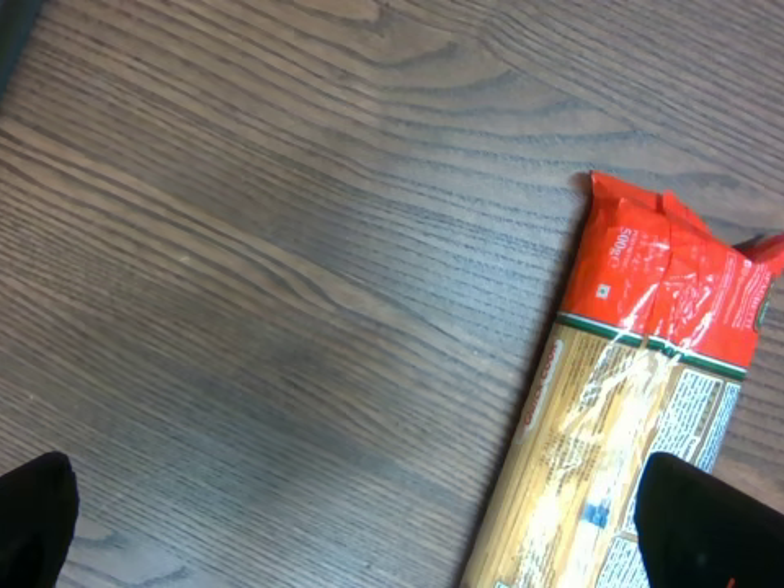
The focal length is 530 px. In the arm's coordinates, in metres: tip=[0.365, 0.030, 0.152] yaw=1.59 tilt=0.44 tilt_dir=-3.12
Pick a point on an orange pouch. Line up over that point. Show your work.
Orange pouch: at (657, 329)
Going straight down, the gripper lands at: (346, 359)
Gap right in the picture: about 0.130 m
Gap up in the picture: about 0.018 m
Picture right, in the arm's axes = (cos(yaw), sin(yaw)) = (cos(1.59), sin(1.59)) = (-0.019, 1.000)
Picture up, in the arm's axes = (-sin(yaw), cos(yaw)) = (-1.000, -0.019)
Move = gap right * picture right + gap up * picture up = 0.130 * (-0.019, 1.000) + 0.018 * (-1.000, -0.019) = (-0.020, 0.130) m
Target = tip + move = (0.365, 0.030) + (-0.020, 0.130) = (0.345, 0.160) m
Length of the move = sqrt((-0.020)^2 + 0.130^2) = 0.132 m
Lined up before moving (within 0.02 m)? 0.132 >= 0.02, so no
